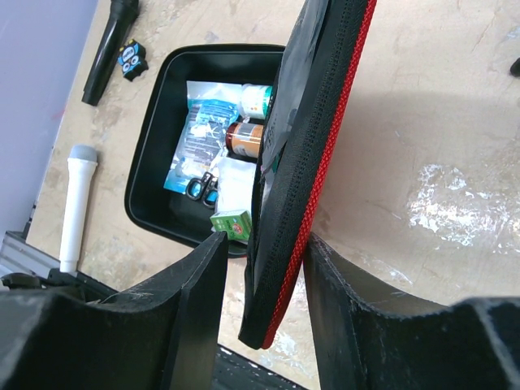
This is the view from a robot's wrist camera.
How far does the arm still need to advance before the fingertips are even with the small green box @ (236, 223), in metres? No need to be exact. ~0.15 m
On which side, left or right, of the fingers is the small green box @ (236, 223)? Left
